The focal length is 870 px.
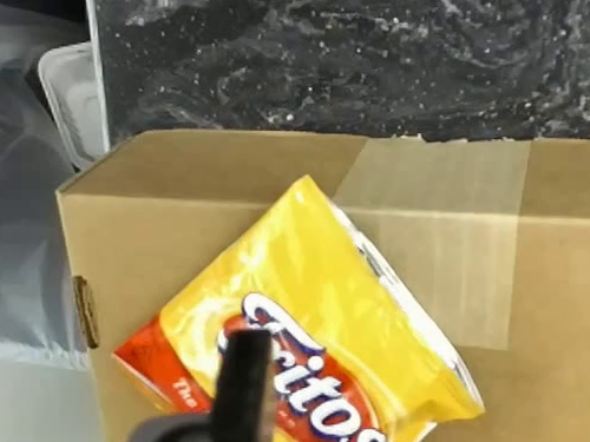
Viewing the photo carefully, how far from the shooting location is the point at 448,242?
340mm

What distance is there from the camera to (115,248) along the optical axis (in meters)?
0.390

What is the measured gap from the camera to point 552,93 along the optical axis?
15.52 inches

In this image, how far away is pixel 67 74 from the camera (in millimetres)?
1036

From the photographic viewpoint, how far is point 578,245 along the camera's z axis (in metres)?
0.325

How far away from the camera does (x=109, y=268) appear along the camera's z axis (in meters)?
0.395

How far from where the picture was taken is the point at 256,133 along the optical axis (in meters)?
0.435

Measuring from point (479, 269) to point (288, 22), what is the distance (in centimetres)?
15.5

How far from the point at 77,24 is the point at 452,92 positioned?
830mm

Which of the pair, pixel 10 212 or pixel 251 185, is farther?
pixel 10 212

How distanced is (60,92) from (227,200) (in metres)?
0.729

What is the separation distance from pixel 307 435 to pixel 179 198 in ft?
0.372

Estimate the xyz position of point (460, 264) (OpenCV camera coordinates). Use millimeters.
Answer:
(66, 18, 341)

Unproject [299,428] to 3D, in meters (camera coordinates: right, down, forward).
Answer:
(0.002, 0.086, 0.352)

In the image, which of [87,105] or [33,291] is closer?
[33,291]

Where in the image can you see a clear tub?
[73,104]

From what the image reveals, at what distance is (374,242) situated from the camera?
351mm

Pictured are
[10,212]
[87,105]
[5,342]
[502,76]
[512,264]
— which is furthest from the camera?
[87,105]
